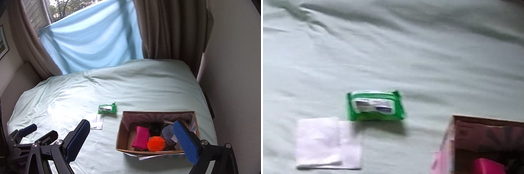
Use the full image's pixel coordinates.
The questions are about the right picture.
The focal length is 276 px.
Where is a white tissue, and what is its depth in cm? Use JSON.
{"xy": [328, 143], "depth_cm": 49.2}
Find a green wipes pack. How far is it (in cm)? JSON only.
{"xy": [376, 106], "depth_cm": 50.6}
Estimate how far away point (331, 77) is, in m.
0.585
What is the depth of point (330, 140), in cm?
49.7
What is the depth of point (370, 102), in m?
0.509
